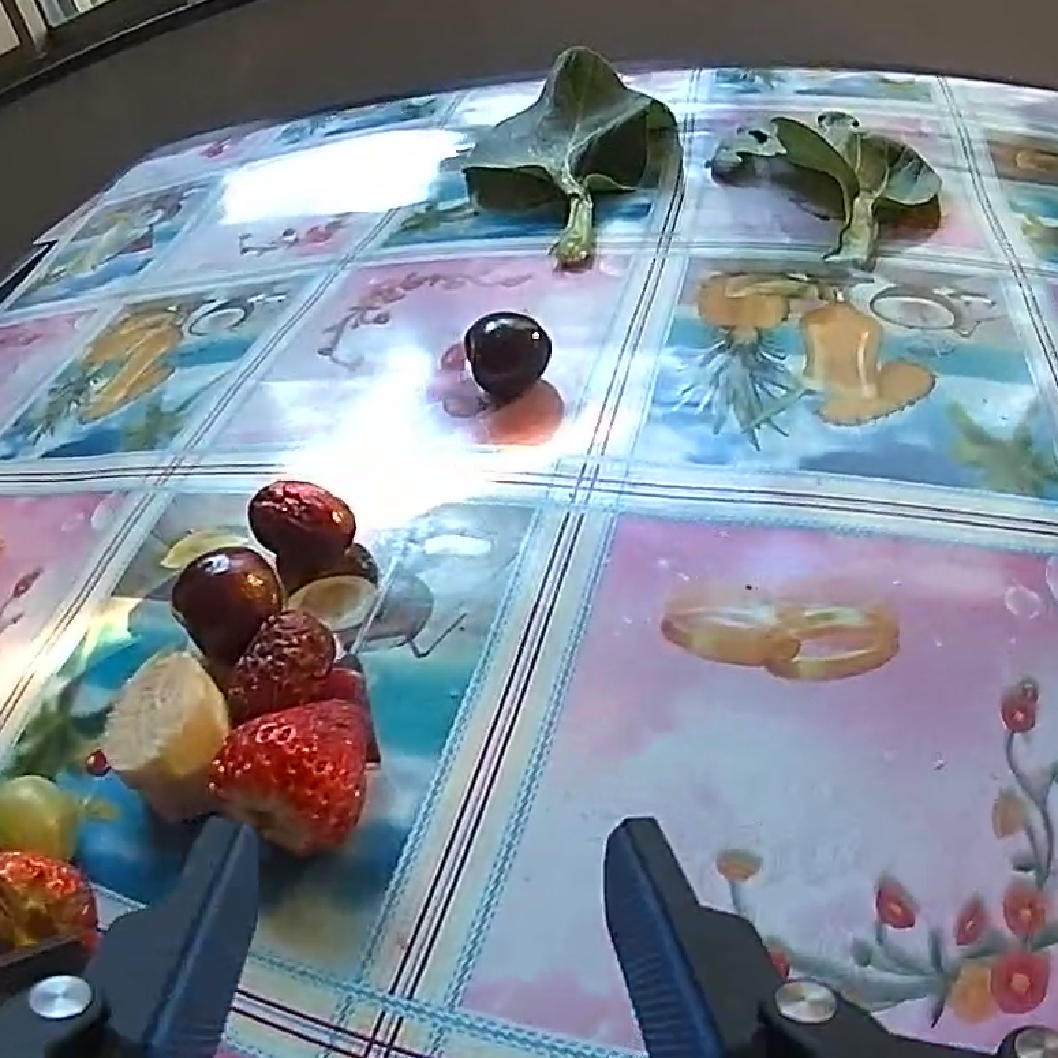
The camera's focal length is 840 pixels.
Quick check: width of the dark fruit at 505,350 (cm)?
2.5 centimetres or so.
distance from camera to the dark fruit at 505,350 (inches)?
9.2 inches from the camera.
